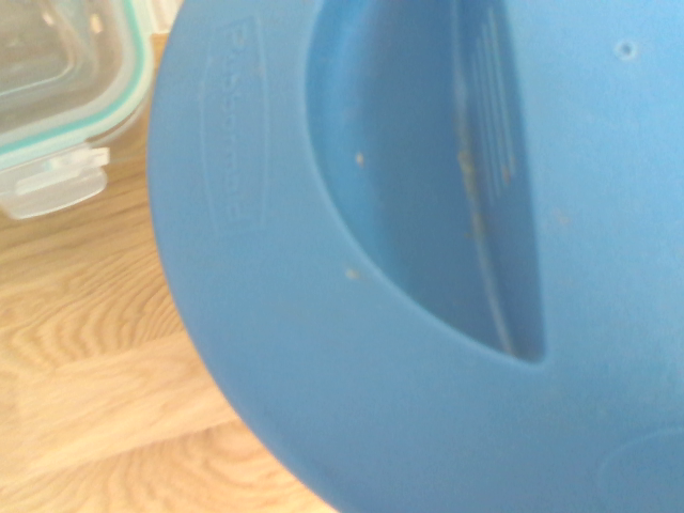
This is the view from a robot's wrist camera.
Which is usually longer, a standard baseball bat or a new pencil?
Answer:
A standard baseball bat is usually longer than a new pencil.
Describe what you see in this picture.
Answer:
A large, rounded blue plastic object with a recessed handle sits on a wood-grain surface, with part of a clear container with a teal seal at the upper left.
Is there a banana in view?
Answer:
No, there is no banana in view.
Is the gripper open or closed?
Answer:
Can't tell, no gripper is visible.
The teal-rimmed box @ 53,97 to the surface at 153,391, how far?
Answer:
14.9 centimeters
